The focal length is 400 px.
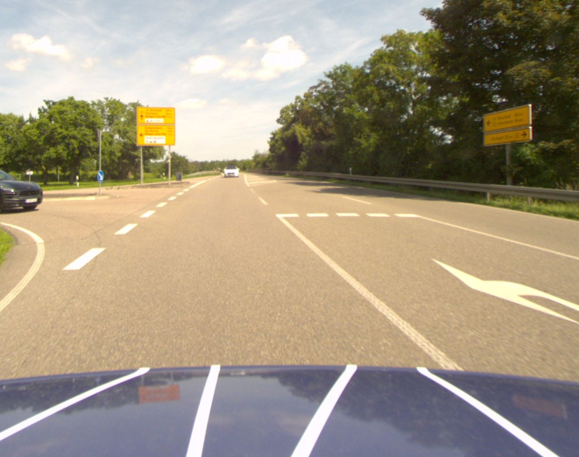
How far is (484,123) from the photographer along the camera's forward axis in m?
19.4

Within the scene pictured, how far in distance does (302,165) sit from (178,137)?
109ft

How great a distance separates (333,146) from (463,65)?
2504 centimetres

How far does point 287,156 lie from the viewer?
220 ft

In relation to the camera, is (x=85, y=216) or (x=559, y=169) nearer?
(x=85, y=216)

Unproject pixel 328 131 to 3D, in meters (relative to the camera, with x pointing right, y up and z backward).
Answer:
(3.92, 10.56, -44.37)

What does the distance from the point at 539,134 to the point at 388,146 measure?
1237 cm

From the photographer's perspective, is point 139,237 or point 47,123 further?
point 47,123

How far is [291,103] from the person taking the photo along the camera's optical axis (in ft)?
239

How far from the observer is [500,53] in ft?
56.9

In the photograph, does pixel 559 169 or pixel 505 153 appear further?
pixel 505 153

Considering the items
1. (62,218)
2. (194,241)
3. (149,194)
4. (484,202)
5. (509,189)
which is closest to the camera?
(194,241)

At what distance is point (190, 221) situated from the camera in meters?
11.3

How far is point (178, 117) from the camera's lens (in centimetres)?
2758

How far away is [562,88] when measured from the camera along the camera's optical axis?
15667mm

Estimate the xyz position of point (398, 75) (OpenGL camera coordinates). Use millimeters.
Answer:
(6552, 9521, -25535)

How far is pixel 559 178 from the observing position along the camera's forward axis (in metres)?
16.4

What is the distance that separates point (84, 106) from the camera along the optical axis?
1646 inches

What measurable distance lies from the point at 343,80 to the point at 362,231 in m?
30.5

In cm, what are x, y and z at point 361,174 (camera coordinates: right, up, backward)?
(553, 453, -3442)

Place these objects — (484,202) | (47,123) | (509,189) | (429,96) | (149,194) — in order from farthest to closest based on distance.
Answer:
(47,123), (429,96), (149,194), (484,202), (509,189)

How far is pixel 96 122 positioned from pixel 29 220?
3481 cm

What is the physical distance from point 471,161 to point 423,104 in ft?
21.7
